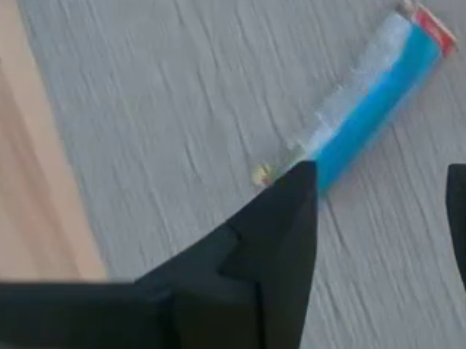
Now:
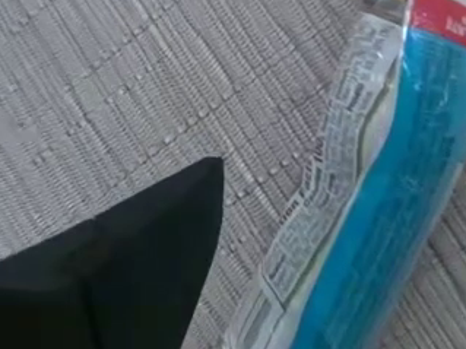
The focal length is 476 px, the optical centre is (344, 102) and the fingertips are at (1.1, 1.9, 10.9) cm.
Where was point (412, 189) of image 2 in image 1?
[397, 86]
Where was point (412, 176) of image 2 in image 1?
[399, 81]
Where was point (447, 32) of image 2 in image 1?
[427, 31]
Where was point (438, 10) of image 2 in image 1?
[425, 21]
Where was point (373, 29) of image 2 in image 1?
[398, 20]
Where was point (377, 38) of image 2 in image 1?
[399, 24]
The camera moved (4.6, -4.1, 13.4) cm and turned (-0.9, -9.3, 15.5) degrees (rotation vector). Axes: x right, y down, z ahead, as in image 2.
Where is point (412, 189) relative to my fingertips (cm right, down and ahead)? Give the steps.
Match in image 1: (397, 86)
Lens distortion: small
Corrected for the turn = (397, 86) rotated by (0.9, 9.3, -15.5) degrees = (469, 53)
Disparity in y = 53 − 189 = -136 px
Pixels from centre = 53 − 102 = -49 px
Depth = (focal length × move down − pixels from centre × move ahead) ÷ disparity = (476 × (-4.1) − (-49) × 13.4) ÷ (-136) = (-1951.6 − (-656.6)) ÷ (-136) = -1295 ÷ (-136) = 9.5 cm
Right of the camera = (x − centre x) × depth ÷ focal length = (412 − 344) × 9.5 ÷ 476 = 1.4 cm
Down from the camera = (y − centre y) × depth ÷ focal length = (189 − 102) × 9.5 ÷ 476 = 1.7 cm
From the fingertips = (right, down, depth) − fingertips = (1.4, 1.7, 9.5) − (1.1, 1.9, 10.9) = (0.3, -0.2, -1.4) cm
Between the fingers? yes
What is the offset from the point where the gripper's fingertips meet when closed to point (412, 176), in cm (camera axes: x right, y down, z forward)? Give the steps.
Match in image 1: (399, 81)
Lens distortion: small
Corrected for the turn = (399, 81) rotated by (0.9, 9.3, -15.5) degrees = (470, 48)
Disparity in y = 48 − 176 = -128 px
Pixels from centre = 48 − 102 = -54 px
Depth = (focal length × move down − pixels from centre × move ahead) ÷ disparity = (476 × (-4.1) − (-54) × 13.4) ÷ (-128) = (-1951.6 − (-723.6)) ÷ (-128) = -1228 ÷ (-128) = 9.6 cm
Right of the camera = (x − centre x) × depth ÷ focal length = (412 − 344) × 9.6 ÷ 476 = 1.4 cm
Down from the camera = (y − centre y) × depth ÷ focal length = (176 − 102) × 9.6 ÷ 476 = 1.5 cm
From the fingertips = (right, down, depth) − fingertips = (1.4, 1.5, 9.6) − (1.1, 1.9, 10.9) = (0.3, -0.4, -1.3) cm
Between the fingers? yes
